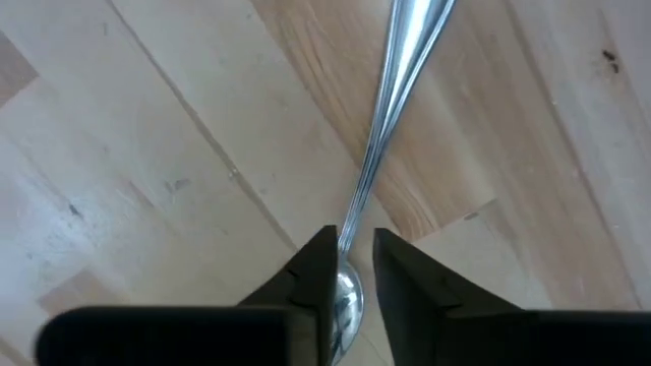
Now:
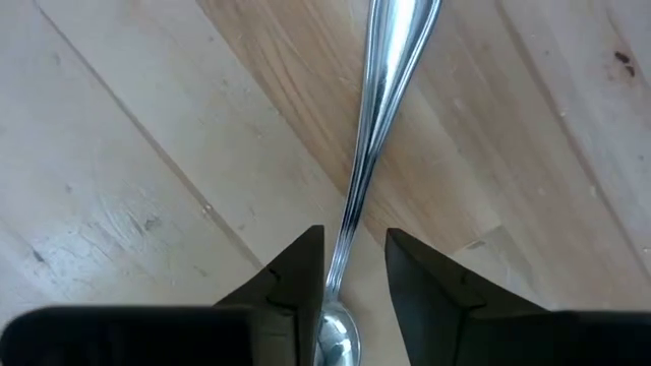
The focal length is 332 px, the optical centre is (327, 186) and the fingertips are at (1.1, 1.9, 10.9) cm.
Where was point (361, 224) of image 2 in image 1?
[371, 196]
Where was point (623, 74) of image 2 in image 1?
[608, 70]
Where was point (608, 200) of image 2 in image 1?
[588, 181]
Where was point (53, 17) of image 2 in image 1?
out of view
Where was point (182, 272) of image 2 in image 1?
[205, 231]
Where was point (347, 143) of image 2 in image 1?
[364, 119]
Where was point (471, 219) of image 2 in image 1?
[469, 192]
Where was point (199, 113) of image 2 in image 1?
[233, 84]
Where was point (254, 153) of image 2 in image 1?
[280, 123]
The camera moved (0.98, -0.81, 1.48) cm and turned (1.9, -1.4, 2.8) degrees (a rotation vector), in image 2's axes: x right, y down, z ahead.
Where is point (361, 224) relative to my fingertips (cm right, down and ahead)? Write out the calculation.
Match in image 1: (371, 196)
Lens distortion: small
Corrected for the turn = (371, 196) rotated by (-1.9, 1.4, -2.8) degrees = (380, 205)
Parallax in x = 380 - 361 = 19 px
Pixels from centre = 380 - 327 = 53 px
Depth = (focal length * move right - pixels from centre * move ahead) / parallax = (332 * 0.98 - 53 * 1.48) / 19 = (325.36 - 78.44) / 19 = 246.92 / 19 = 13.0 cm
Right of the camera = (x - centre x) * depth / focal length = (361 - 327) * 13.0 / 332 = 1.3 cm
Down from the camera = (y - centre y) * depth / focal length = (224 - 186) * 13.0 / 332 = 1.5 cm
From the fingertips = (right, down, depth) - fingertips = (1.3, 1.5, 13.0) - (1.1, 1.9, 10.9) = (0.2, -0.4, 2.1) cm
Would closing now pinch that exact spot? no
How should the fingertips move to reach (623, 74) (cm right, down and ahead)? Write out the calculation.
Match in image 1: (608, 70)
Lens distortion: small, but the shift is too small to rely on once the turn is undone
Estimated depth ≈ 10.8 cm
Right of the camera = (x - centre x) * depth / focal length = (623 - 327) * 10.8 / 332 = 9.6 cm
Down from the camera = (y - centre y) * depth / focal length = (74 - 186) * 10.8 / 332 = -3.6 cm
From the fingertips = (right, down, depth) - fingertips = (9.6, -3.6, 10.8) - (1.1, 1.9, 10.9) = (8.5, -5.5, -0.1) cm
Would closing now pinch that exact spot? no
